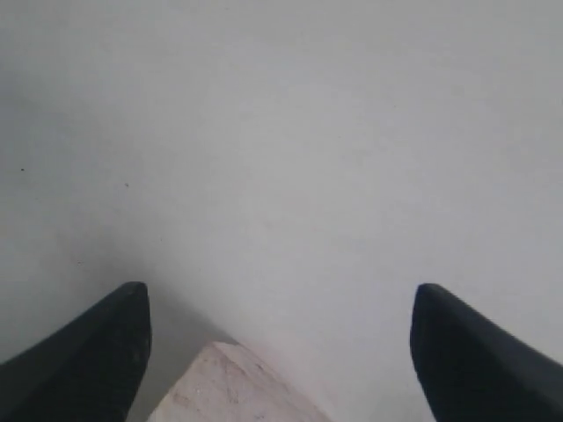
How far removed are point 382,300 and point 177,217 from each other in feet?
0.39

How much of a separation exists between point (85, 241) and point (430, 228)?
0.613 ft

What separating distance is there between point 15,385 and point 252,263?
0.16 metres

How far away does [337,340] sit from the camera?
208 mm

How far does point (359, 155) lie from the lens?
24.3 centimetres

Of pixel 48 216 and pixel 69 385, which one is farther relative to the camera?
pixel 48 216

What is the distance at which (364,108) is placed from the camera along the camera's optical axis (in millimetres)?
253

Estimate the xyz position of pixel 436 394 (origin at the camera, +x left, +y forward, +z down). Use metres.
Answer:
(-0.037, 0.105, 0.048)

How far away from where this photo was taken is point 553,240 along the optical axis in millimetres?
213

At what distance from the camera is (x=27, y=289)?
0.24 m

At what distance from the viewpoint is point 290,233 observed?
23.1cm

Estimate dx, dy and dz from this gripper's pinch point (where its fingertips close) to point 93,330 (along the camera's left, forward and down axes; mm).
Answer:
(37, -31, -4)

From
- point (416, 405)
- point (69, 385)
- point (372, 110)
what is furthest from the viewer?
point (372, 110)

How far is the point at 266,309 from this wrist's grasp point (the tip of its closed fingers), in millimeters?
101

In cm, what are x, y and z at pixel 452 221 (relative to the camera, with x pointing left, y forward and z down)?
(-8.8, 22.2, 1.3)

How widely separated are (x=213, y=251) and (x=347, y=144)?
0.10 metres

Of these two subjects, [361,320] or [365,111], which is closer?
[361,320]

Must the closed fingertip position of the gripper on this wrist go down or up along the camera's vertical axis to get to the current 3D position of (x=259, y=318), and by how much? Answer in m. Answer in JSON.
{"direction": "down", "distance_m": 0.030}

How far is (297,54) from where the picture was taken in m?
0.27

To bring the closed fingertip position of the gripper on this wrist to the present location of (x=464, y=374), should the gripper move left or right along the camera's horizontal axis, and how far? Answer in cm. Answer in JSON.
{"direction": "right", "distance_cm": 3.9}

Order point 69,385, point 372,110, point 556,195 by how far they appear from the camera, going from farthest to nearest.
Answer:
1. point 372,110
2. point 556,195
3. point 69,385

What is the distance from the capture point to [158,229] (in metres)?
0.24

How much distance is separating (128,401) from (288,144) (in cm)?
17.0

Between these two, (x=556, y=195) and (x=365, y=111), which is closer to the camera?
(x=556, y=195)

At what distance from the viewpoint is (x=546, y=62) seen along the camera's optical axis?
25.1 centimetres

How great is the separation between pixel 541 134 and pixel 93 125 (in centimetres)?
25.9

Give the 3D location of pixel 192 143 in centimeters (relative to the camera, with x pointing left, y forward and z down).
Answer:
(5.3, 25.9, -3.1)
